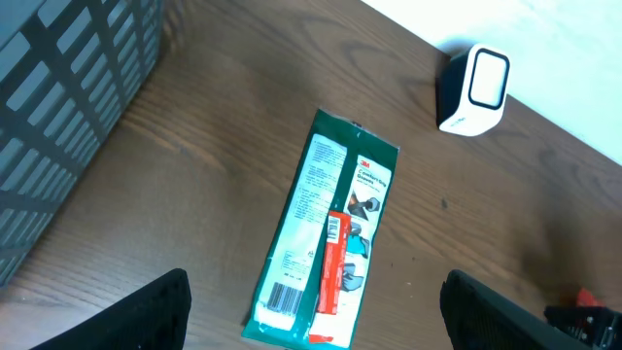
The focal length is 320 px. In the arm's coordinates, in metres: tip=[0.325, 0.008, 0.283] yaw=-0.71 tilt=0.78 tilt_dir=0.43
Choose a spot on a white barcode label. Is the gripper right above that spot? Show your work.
White barcode label: at (286, 296)
Going straight down, the gripper lands at: (213, 260)
Offset right in the image: about 0.084 m
Offset up in the image: about -0.039 m
Image right, in the arm's axes = (cos(yaw), sin(yaw)) = (cos(-0.71), sin(-0.71)) = (0.758, -0.652)
Image up, in the arm's axes = (-sin(yaw), cos(yaw)) = (0.652, 0.758)
Move = offset right * image right + offset up * image up = 0.084 * (0.758, -0.652) + (-0.039) * (0.652, 0.758) = (0.038, -0.084) m
New position = tip + move = (0.325, 0.008) + (0.038, -0.084) = (0.363, -0.076) m
Distance to move = sqrt(0.038^2 + (-0.084)^2) = 0.092 m
Lined up (within 0.02 m)? 0.092 >= 0.02, so no
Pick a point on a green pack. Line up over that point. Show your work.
Green pack: at (346, 165)
Going straight down, the gripper lands at: (213, 260)
Offset right in the image: about 0.163 m
Offset up in the image: about 0.126 m
Image right, in the arm's axes = (cos(yaw), sin(yaw)) = (cos(-0.71), sin(-0.71)) = (0.758, -0.652)
Image up, in the arm's axes = (-sin(yaw), cos(yaw)) = (0.652, 0.758)
Move = offset right * image right + offset up * image up = 0.163 * (0.758, -0.652) + 0.126 * (0.652, 0.758) = (0.206, -0.011) m
New position = tip + move = (0.325, 0.008) + (0.206, -0.011) = (0.531, -0.003) m
Distance to move = sqrt(0.206^2 + (-0.011)^2) = 0.206 m
Lined up to begin with (within 0.02 m)? 0.206 >= 0.02, so no
